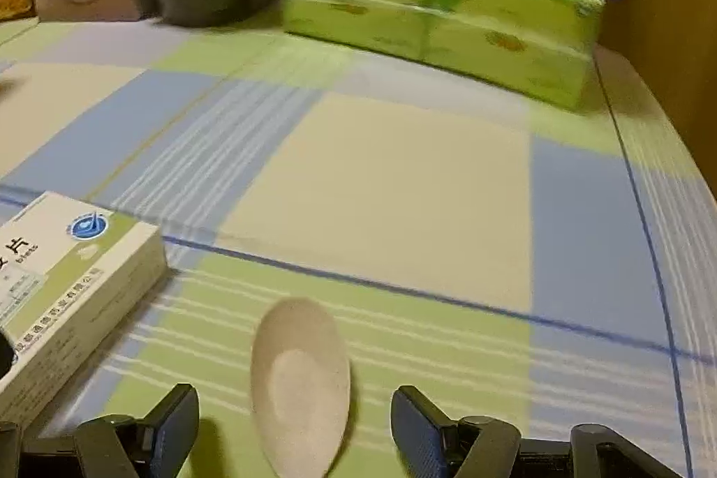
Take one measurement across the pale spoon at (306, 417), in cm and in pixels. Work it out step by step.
True size ≈ 3.0 cm
Edges: (254, 422), (350, 413)
Apparent size = √((350 − 254)² + (422 − 413)²) = 96 px
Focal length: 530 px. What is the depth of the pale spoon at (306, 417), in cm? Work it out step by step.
Depth = focal length × true size ÷ apparent size = 530 × 3.0 ÷ 96 = 16.6 cm
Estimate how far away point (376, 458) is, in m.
0.161
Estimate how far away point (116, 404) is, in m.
0.176
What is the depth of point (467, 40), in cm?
36.0
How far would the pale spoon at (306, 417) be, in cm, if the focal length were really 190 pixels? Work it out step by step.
Depth = focal length × true size ÷ apparent size = 190 × 3.0 ÷ 96 = 5.9 cm
